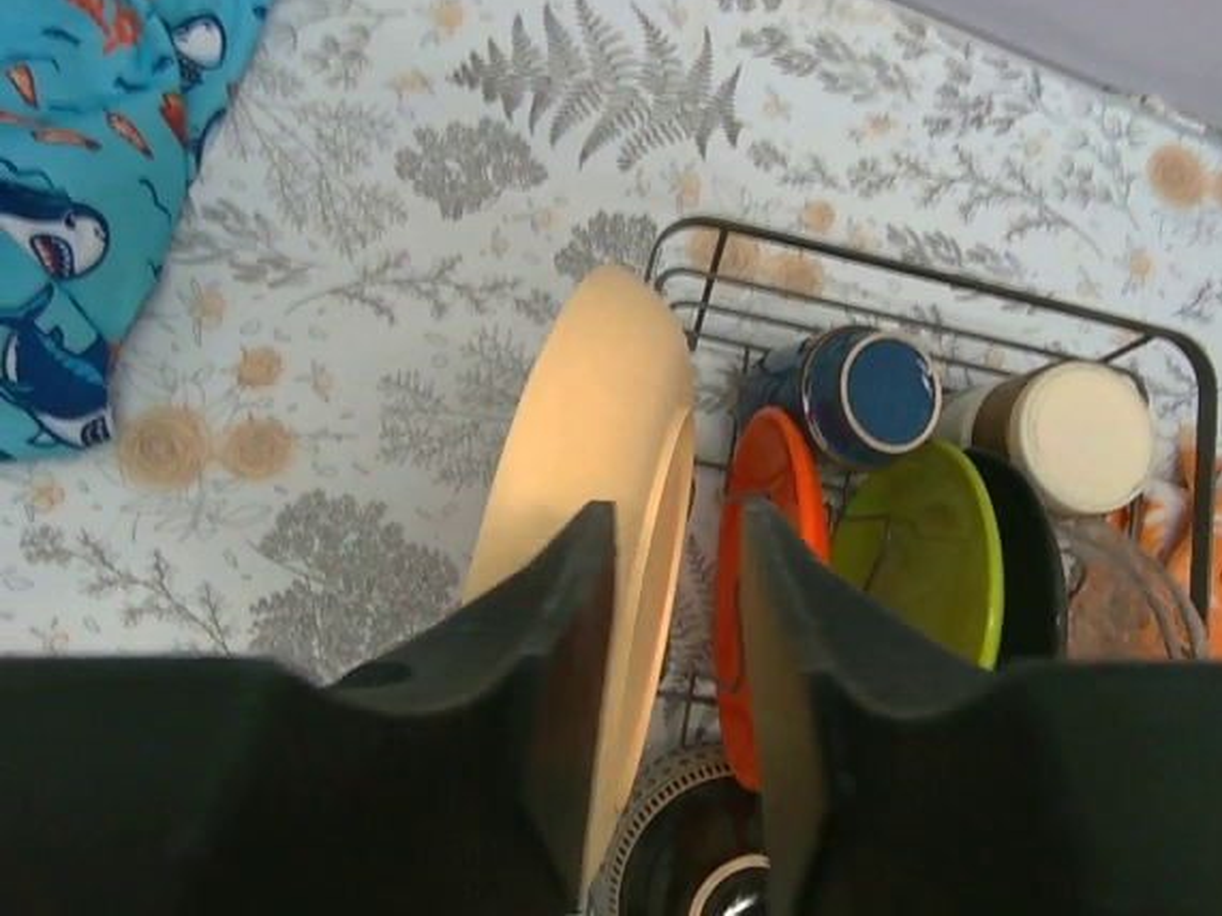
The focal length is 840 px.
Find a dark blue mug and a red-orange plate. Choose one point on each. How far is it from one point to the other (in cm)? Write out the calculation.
Dark blue mug: pixel (859, 390), depth ≈ 33.8 cm
Red-orange plate: pixel (773, 465), depth ≈ 33.1 cm
Gap across the image ≈ 4.6 cm
Depth gap = 33.8 - 33.1 = 0.7 cm
Distance = sqrt(gap across the image^2 + depth gap^2) = sqrt(4.6^2 + 0.7^2) = 4.7 cm
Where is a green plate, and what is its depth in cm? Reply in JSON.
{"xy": [914, 542], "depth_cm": 34.0}
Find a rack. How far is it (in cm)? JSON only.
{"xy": [750, 289], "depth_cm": 44.9}
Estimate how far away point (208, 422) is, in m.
0.391
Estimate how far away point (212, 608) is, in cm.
37.9
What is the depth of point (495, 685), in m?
0.068
